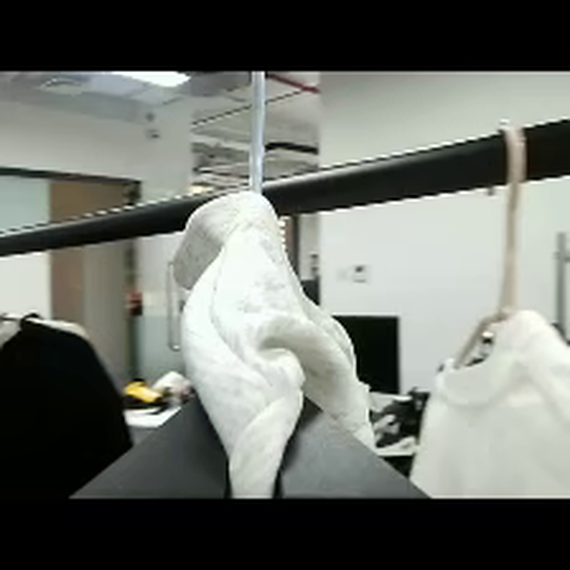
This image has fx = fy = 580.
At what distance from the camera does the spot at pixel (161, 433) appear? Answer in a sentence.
The spot at pixel (161, 433) is at a depth of 6.7 inches.
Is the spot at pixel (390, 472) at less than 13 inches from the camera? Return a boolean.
true
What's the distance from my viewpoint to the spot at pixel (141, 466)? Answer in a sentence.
The distance from the camera to the spot at pixel (141, 466) comes out to 6.0 inches.
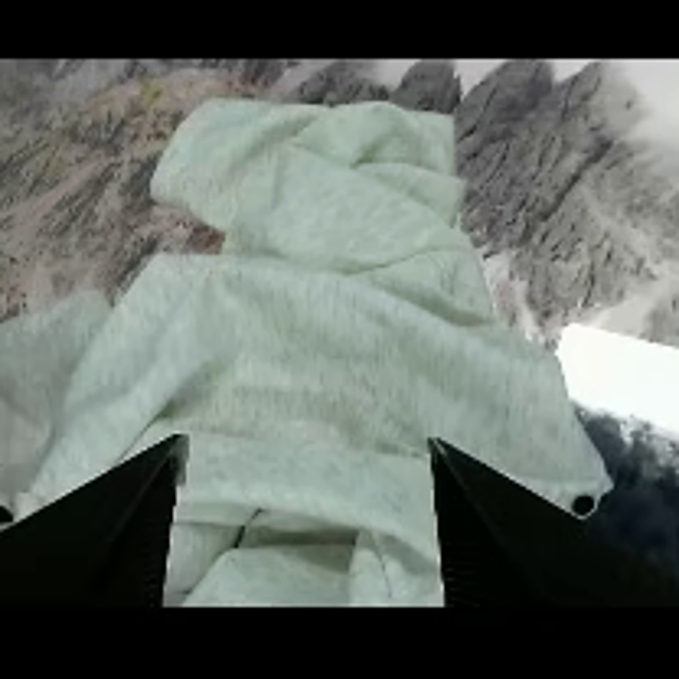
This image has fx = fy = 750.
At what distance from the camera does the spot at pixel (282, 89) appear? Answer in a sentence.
The spot at pixel (282, 89) is at a depth of 26.1 inches.
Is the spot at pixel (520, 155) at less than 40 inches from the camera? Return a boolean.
true
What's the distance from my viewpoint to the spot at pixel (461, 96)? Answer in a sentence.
The distance from the camera to the spot at pixel (461, 96) comes out to 24.0 inches.
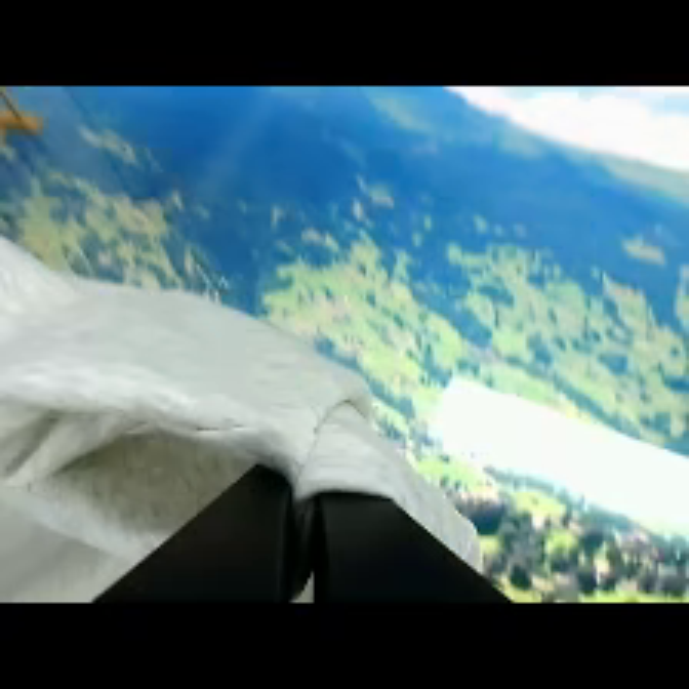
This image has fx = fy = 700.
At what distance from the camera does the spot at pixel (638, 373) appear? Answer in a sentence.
The spot at pixel (638, 373) is at a depth of 25.1 inches.
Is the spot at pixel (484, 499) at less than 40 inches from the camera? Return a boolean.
true
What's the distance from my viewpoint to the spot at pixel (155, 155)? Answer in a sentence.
The distance from the camera to the spot at pixel (155, 155) comes out to 32.3 inches.
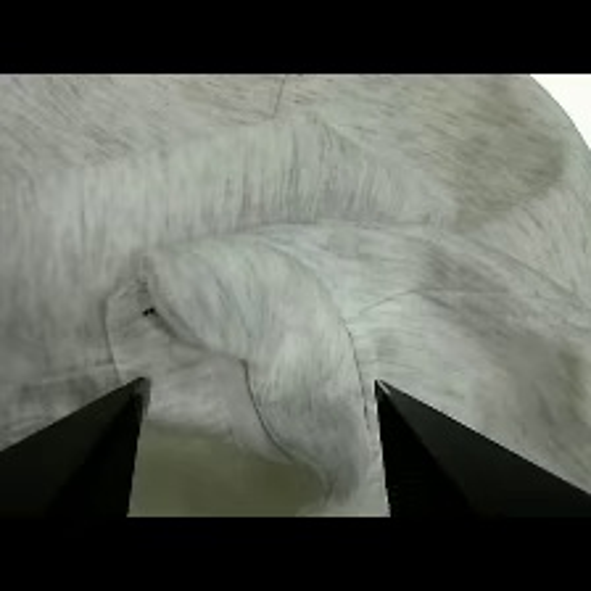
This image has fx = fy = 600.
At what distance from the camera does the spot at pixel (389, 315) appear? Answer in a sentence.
The spot at pixel (389, 315) is at a depth of 10.9 inches.
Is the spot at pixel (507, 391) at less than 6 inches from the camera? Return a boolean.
false
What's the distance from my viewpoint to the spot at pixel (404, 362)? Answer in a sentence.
The distance from the camera to the spot at pixel (404, 362) comes out to 10.9 inches.
